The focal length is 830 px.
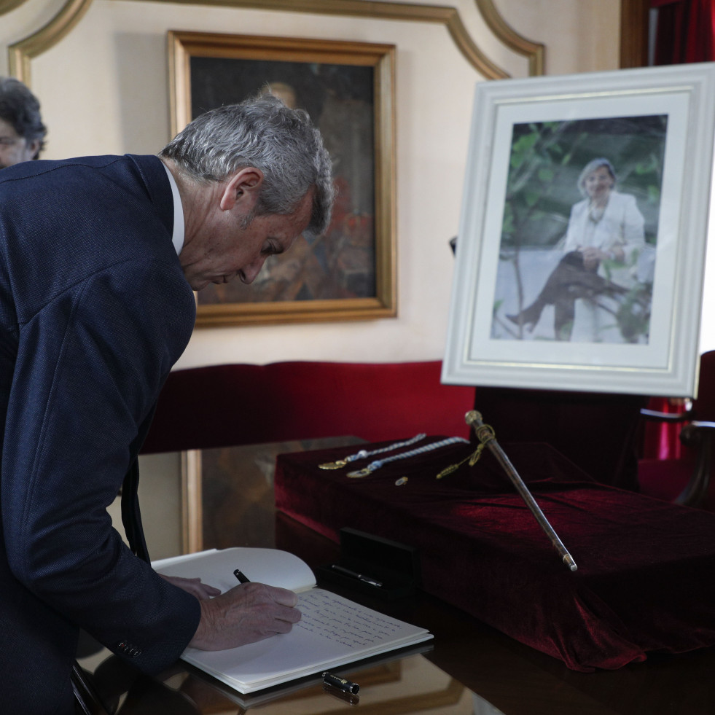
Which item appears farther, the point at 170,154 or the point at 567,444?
the point at 567,444

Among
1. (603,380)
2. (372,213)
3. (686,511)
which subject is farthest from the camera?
(372,213)

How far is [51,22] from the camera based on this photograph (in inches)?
148

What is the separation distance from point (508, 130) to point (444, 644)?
161cm

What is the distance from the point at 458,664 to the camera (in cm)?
120

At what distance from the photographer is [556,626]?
3.93ft

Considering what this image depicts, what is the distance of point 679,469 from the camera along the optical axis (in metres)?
3.73

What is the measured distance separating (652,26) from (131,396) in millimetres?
4796

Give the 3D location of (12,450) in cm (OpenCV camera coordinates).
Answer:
(-43, 12, 103)

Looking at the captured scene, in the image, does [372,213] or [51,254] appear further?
[372,213]

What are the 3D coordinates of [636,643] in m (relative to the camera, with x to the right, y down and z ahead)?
(0.41, 0.42, 1.22)

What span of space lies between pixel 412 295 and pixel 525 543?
3.30m

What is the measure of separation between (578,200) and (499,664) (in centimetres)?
155

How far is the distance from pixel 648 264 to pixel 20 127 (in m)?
2.37

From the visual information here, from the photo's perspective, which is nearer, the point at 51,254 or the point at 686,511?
the point at 51,254

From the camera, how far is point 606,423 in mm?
3150

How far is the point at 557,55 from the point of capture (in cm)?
476

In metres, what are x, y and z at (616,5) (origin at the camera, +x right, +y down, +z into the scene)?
(1.49, -2.03, 4.77)

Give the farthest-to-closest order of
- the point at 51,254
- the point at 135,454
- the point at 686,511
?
the point at 686,511 > the point at 135,454 > the point at 51,254

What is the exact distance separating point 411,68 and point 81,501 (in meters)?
3.90

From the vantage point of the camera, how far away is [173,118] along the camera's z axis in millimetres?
3988

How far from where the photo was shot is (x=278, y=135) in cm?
126

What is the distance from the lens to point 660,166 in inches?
87.4
